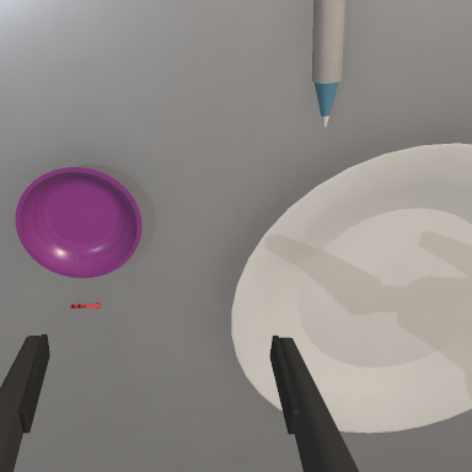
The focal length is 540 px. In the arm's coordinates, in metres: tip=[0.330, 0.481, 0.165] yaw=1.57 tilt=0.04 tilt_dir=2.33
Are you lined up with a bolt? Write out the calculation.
Bolt: at (86, 306)
Spot straight below the gripper: (153, 131)
Gap right in the picture ≈ -0.048 m
Gap up in the picture ≈ -0.127 m
Picture right, in the arm's axes = (cos(yaw), sin(yaw)) = (cos(1.57), sin(1.57)) = (0.001, 1.000)
Picture up, in the arm's axes = (-sin(yaw), cos(yaw)) = (-1.000, 0.001)
Move = gap right × picture right + gap up × picture up = -0.048 × (0.001, 1.000) + (-0.127) × (-1.000, 0.001) = (0.127, -0.048) m
Goal = tip + move = (0.330, 0.481) + (0.127, -0.048) = (0.457, 0.433) m
Length of the move = √(0.127² + (-0.048)²) = 0.136 m
Lined up (within 0.02 m)? 0.136 ≥ 0.02, so no
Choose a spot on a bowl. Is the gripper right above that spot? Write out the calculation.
Bowl: at (79, 223)
Spot straight below the gripper: (153, 131)
Gap right in the picture ≈ -0.048 m
Gap up in the picture ≈ -0.060 m
Picture right, in the arm's axes = (cos(yaw), sin(yaw)) = (cos(1.57), sin(1.57)) = (0.001, 1.000)
Picture up, in the arm's axes = (-sin(yaw), cos(yaw)) = (-1.000, 0.001)
Move = gap right × picture right + gap up × picture up = -0.048 × (0.001, 1.000) + (-0.060) × (-1.000, 0.001) = (0.060, -0.048) m
Goal = tip + move = (0.330, 0.481) + (0.060, -0.048) = (0.390, 0.433) m
Length of the move = √(0.060² + (-0.048)²) = 0.077 m
Lined up (within 0.02 m)? 0.077 ≥ 0.02, so no
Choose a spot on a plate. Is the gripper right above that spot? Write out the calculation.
Plate: at (375, 290)
Spot straight below the gripper: (153, 131)
Gap right in the picture ≈ 0.157 m
Gap up in the picture ≈ -0.116 m
Picture right, in the arm's axes = (cos(yaw), sin(yaw)) = (cos(1.57), sin(1.57)) = (0.001, 1.000)
Picture up, in the arm's axes = (-sin(yaw), cos(yaw)) = (-1.000, 0.001)
Move = gap right × picture right + gap up × picture up = 0.157 × (0.001, 1.000) + (-0.116) × (-1.000, 0.001) = (0.116, 0.157) m
Goal = tip + move = (0.330, 0.481) + (0.116, 0.157) = (0.446, 0.638) m
Length of the move = √(0.116² + 0.157²) = 0.195 m
Lined up (within 0.02 m)? 0.195 ≥ 0.02, so no
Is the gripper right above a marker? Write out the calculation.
Marker: at (327, 52)
Spot straight below the gripper: (153, 131)
Gap right in the picture ≈ 0.093 m
Gap up in the picture ≈ 0.049 m
Picture right, in the arm's axes = (cos(yaw), sin(yaw)) = (cos(1.57), sin(1.57)) = (0.001, 1.000)
Picture up, in the arm's axes = (-sin(yaw), cos(yaw)) = (-1.000, 0.001)
Move = gap right × picture right + gap up × picture up = 0.093 × (0.001, 1.000) + 0.049 × (-1.000, 0.001) = (-0.049, 0.093) m
Goal = tip + move = (0.330, 0.481) + (-0.049, 0.093) = (0.281, 0.574) m
Length of the move = √((-0.049)² + 0.093²) = 0.105 m
Lined up (within 0.02 m)? 0.105 ≥ 0.02, so no
